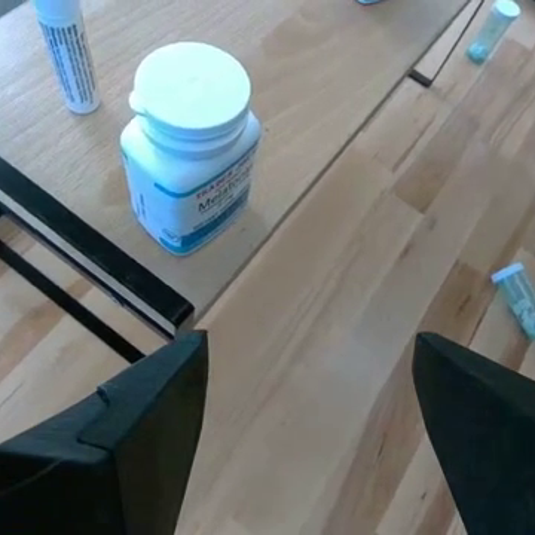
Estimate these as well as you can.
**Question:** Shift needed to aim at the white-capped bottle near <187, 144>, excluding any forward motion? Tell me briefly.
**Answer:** About 4.0 cm left and 4.0 cm up.

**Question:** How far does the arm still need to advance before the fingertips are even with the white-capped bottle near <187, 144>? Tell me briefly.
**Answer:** Roughly 7.1 cm.

